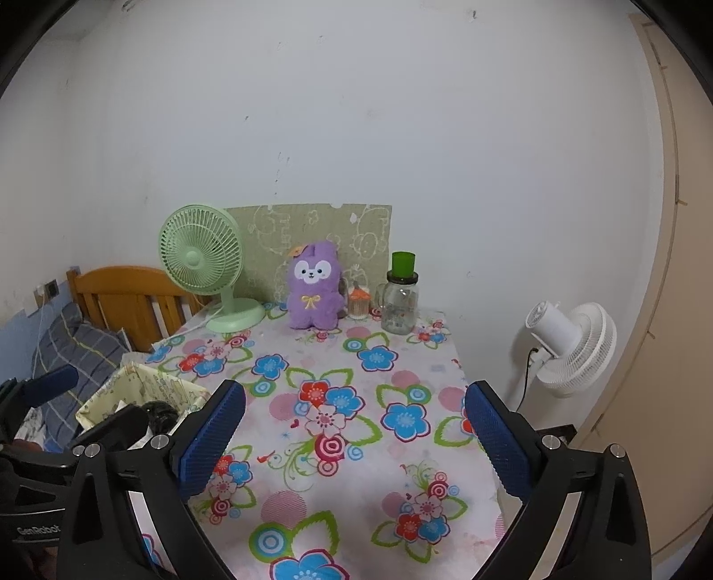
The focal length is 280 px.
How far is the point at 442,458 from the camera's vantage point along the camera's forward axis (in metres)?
0.339

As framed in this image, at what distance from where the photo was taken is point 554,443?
0.060 m

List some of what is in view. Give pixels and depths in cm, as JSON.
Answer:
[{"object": "white floor fan", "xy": [571, 348], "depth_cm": 55.4}, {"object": "cream fabric basket", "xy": [152, 384], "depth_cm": 35.4}, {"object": "purple plush rabbit", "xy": [314, 286], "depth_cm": 64.3}]

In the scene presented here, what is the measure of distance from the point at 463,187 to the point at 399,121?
0.756 ft

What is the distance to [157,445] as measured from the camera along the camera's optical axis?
61 mm

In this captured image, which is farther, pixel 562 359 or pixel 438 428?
pixel 562 359

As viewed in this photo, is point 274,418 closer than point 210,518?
No

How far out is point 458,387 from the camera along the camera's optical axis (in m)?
0.478

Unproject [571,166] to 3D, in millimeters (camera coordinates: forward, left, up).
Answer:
(531, -629, 404)

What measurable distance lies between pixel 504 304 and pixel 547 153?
1.555 ft

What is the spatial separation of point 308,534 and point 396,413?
0.243 meters

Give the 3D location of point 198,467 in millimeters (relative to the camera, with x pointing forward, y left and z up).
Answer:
(65, 49, -50)

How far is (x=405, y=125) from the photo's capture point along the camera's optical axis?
55.9 centimetres

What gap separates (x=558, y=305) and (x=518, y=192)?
1.206 ft

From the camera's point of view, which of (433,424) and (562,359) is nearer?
(433,424)

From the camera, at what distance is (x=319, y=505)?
0.276 m

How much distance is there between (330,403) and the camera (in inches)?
17.50

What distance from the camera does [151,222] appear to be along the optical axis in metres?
0.709
